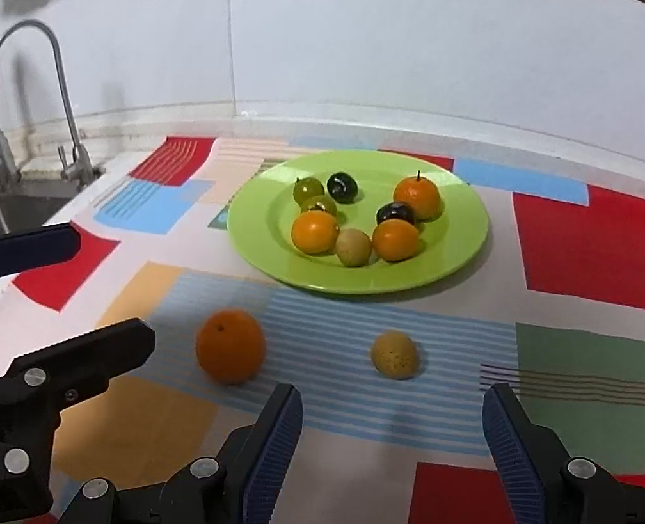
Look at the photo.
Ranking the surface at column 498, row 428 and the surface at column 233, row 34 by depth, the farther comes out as the surface at column 233, row 34.
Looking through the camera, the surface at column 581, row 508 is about 5.2 cm away.
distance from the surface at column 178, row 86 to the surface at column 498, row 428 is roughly 53.6 cm
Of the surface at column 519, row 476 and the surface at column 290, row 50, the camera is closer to the surface at column 519, row 476.
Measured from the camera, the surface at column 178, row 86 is 47.3 cm away.
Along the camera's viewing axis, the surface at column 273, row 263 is 28.0 cm out.
